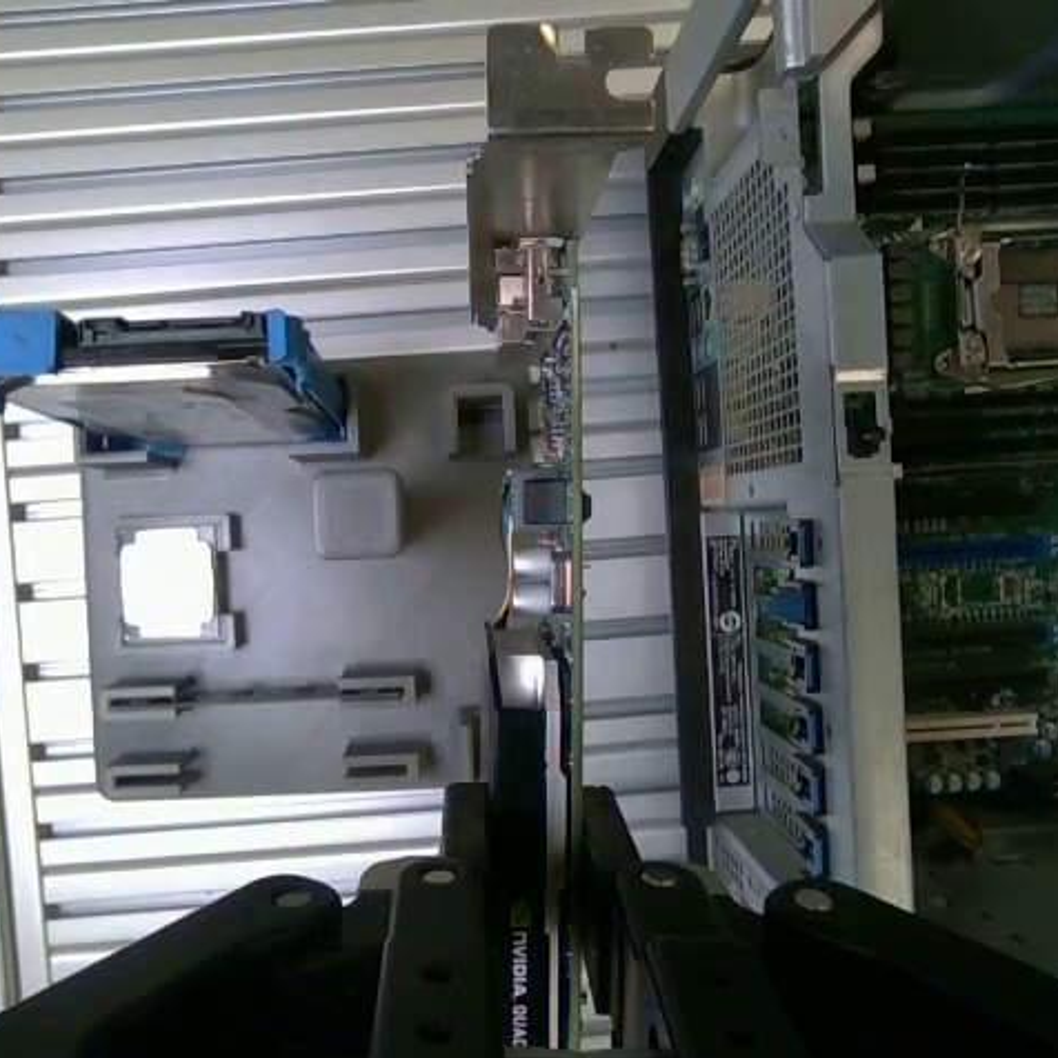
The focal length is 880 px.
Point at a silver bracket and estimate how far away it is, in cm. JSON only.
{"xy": [559, 132], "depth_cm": 13.1}
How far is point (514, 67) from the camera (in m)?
0.132
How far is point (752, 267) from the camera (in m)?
0.322
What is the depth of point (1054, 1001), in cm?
8.5
